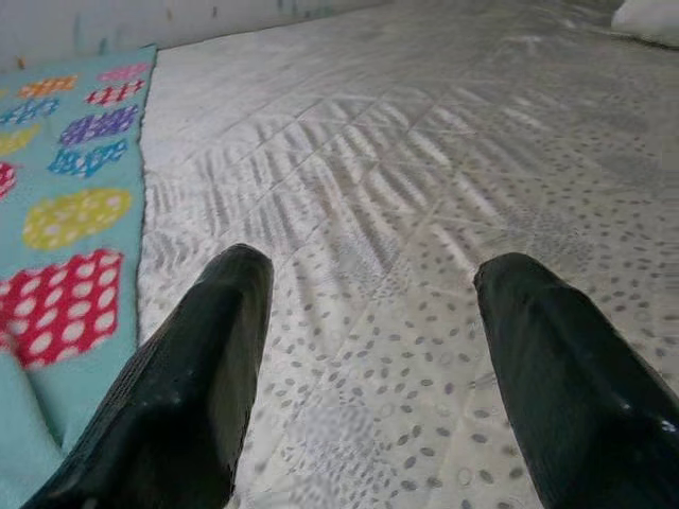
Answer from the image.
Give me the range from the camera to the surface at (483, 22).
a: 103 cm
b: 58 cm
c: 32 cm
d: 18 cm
a
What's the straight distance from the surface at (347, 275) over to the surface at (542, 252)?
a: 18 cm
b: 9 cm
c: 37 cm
a
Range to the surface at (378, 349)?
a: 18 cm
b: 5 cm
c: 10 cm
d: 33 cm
d
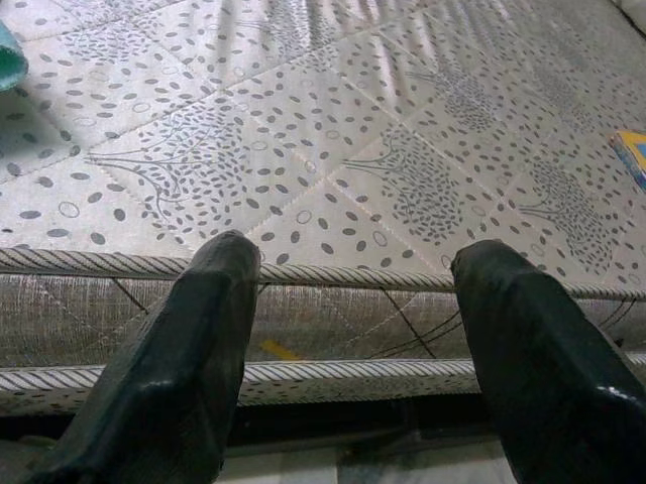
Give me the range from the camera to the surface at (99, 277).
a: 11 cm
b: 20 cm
b
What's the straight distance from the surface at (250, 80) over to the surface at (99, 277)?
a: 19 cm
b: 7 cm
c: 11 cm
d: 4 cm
a
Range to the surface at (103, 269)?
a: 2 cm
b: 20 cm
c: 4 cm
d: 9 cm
b
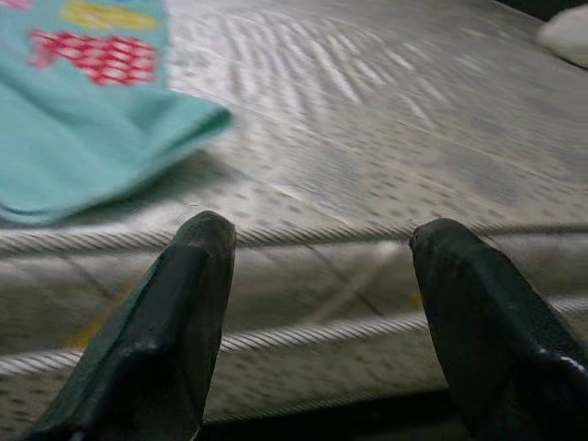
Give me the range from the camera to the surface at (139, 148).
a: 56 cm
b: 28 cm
b
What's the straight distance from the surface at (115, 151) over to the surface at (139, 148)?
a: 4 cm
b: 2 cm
b
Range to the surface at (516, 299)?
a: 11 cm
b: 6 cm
b
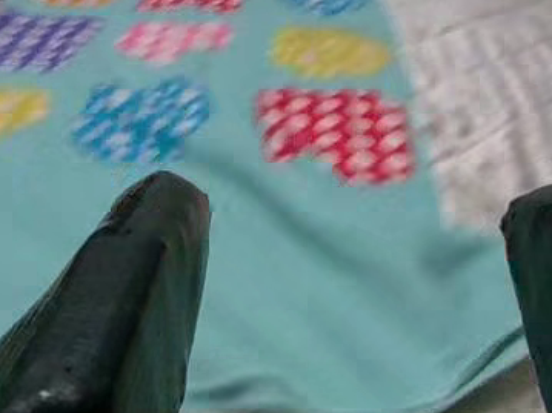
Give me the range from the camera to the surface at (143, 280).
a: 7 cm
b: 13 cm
a
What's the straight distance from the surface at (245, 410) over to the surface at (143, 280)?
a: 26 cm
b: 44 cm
a
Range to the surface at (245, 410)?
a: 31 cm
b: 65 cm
a
